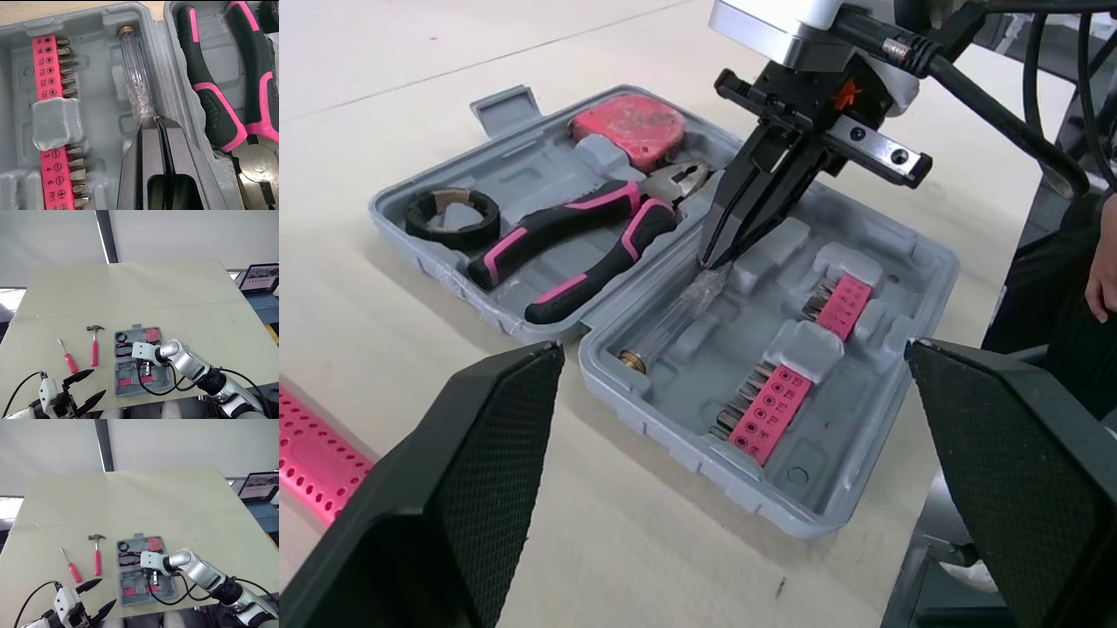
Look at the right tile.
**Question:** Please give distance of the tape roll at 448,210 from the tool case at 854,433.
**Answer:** 0.22 m

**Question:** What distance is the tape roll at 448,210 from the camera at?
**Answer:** 0.25 m

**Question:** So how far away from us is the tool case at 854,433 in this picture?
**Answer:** 0.21 m

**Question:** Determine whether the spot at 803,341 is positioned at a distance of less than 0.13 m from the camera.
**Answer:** no

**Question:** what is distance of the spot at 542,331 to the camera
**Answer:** 0.21 m

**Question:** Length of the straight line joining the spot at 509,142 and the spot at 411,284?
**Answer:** 0.10 m

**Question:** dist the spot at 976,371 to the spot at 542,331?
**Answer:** 0.17 m

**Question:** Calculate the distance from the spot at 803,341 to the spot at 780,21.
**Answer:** 0.13 m

